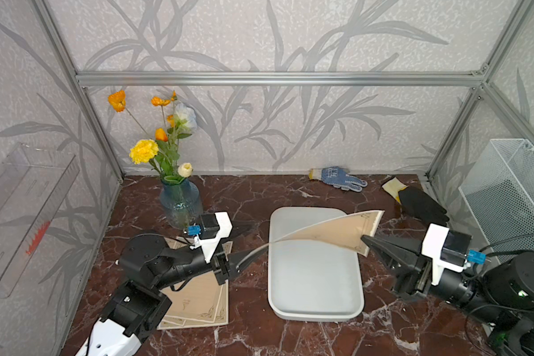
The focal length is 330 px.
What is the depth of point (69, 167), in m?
0.754
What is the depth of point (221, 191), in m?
1.185
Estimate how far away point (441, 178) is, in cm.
123.1
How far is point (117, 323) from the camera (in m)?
0.488
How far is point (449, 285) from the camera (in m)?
0.438
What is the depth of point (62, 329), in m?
0.924
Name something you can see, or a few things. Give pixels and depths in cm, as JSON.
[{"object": "blue dotted work glove", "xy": [337, 176], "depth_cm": 120.6}, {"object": "glass vase with flowers", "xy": [181, 204], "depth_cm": 99.4}]
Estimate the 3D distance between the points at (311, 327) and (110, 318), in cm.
54.9
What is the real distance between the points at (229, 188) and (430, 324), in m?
0.754
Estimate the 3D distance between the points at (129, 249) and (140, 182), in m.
0.797
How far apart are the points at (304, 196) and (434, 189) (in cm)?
51.0
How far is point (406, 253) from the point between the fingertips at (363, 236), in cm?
6.4
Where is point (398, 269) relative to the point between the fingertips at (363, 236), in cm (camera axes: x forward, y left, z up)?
-1.3, -4.8, -4.8
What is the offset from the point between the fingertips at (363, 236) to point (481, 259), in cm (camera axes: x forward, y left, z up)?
-11.9, -9.5, -1.4
